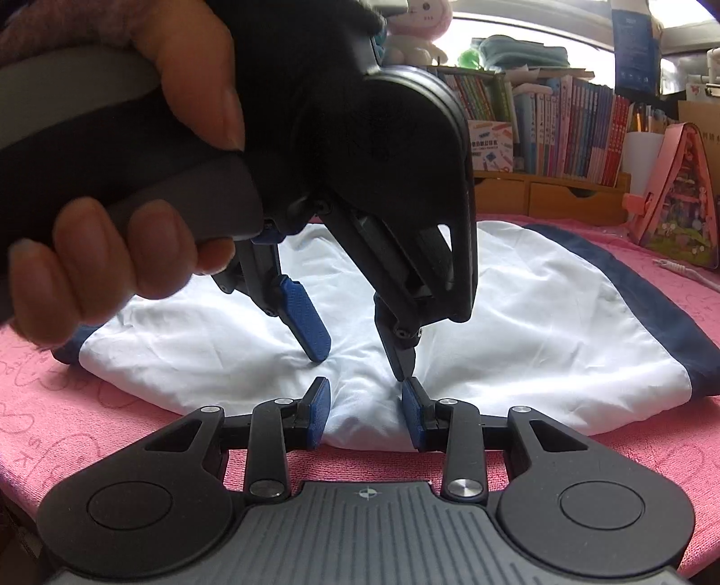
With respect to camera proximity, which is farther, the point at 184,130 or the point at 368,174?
the point at 368,174

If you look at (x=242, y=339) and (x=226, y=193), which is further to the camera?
(x=242, y=339)

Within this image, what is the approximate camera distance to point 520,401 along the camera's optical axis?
13.2 cm

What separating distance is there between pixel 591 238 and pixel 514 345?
0.422m

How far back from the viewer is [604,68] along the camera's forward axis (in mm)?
547

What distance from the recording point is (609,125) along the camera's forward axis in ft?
1.607

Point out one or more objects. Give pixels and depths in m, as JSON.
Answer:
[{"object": "pink cloth", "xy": [90, 427], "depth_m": 0.138}, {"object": "garment", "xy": [540, 324], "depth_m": 0.184}, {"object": "plush toy", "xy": [418, 32], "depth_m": 0.513}]

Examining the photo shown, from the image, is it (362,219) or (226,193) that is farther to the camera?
(362,219)

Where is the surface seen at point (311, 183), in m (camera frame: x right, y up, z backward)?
(-0.016, 0.034, -0.086)

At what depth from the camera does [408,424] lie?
119 mm

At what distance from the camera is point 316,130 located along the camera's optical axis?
7.3cm

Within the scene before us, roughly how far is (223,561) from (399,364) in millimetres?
110

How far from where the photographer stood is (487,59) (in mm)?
521

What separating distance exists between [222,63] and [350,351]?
14.3 centimetres

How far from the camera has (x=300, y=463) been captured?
0.134 m

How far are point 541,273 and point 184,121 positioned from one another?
0.744ft

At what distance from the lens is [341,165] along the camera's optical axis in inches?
3.23

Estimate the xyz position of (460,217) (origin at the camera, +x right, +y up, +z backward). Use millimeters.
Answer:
(25, 25, -86)
